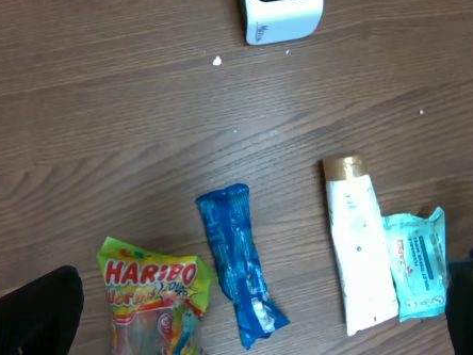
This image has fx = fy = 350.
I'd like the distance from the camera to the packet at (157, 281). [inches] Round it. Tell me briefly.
The distance between the lens and the packet at (157, 281) is 14in.
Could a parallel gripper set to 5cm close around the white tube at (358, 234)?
No
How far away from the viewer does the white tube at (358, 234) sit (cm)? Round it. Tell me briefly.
Looking through the camera, the white tube at (358, 234) is about 40cm away.
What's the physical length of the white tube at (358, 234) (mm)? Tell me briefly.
The estimate for the length of the white tube at (358, 234) is 210mm.
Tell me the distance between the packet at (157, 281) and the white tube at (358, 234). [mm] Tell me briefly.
Measured in 3D, the distance from the packet at (157, 281) to the white tube at (358, 234) is 228mm.
